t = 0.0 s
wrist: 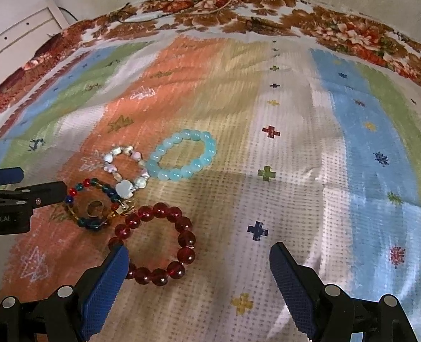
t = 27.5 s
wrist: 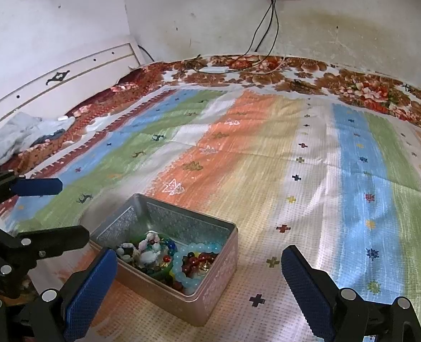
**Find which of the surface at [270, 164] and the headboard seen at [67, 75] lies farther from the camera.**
the headboard seen at [67, 75]

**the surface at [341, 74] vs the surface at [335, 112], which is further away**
the surface at [341, 74]

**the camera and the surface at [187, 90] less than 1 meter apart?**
yes

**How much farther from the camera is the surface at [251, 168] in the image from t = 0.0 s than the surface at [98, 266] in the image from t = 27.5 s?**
0.119 meters

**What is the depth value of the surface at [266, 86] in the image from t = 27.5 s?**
about 0.817 meters

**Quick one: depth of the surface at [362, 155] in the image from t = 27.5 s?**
about 0.394 meters

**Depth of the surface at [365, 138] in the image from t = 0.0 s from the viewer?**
about 0.221 meters

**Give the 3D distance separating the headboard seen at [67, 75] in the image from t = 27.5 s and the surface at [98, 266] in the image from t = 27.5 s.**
about 1.160 meters

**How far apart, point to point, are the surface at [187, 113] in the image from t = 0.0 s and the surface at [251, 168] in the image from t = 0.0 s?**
about 0.115 meters

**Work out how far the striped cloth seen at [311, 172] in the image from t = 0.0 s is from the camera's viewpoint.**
about 0.192 meters

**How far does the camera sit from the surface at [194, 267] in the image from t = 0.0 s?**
about 0.149 meters

